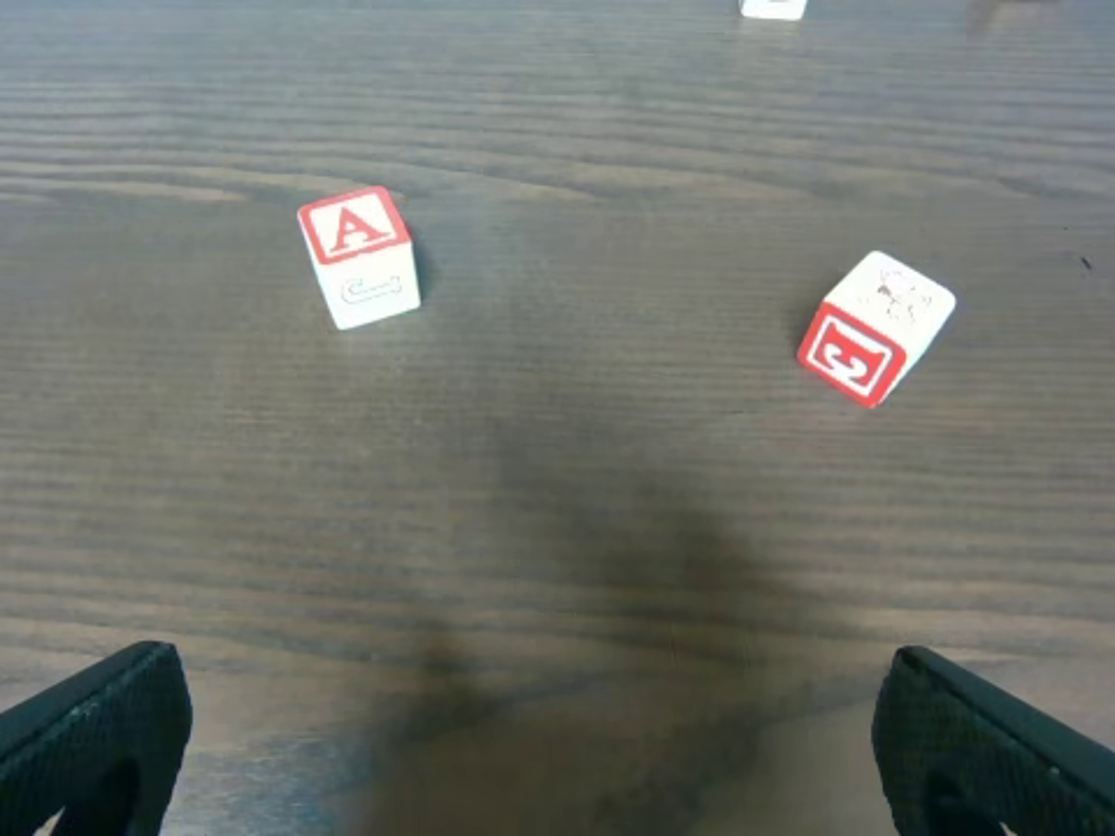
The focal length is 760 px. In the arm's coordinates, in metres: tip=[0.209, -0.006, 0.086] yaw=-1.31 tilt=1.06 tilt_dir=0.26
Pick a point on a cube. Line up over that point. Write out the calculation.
Cube: pixel (883, 312)
Spot straight below the gripper: (514, 802)
Gap right in the picture ≈ 0.106 m
Gap up in the picture ≈ 0.126 m
Picture right, in the arm's axes = (cos(yaw), sin(yaw)) = (cos(-1.31), sin(-1.31)) = (0.258, -0.966)
Picture up, in the arm's axes = (-sin(yaw), cos(yaw)) = (0.966, 0.258)
Move = gap right × picture right + gap up × picture up = 0.106 × (0.258, -0.966) + 0.126 × (0.966, 0.258) = (0.149, -0.070) m
New position = tip + move = (0.209, -0.006) + (0.149, -0.070) = (0.358, -0.076) m
Length of the move = √(0.149² + (-0.070)²) = 0.165 m
Already lined up (within 0.02 m)? 0.165 ≥ 0.02, so no
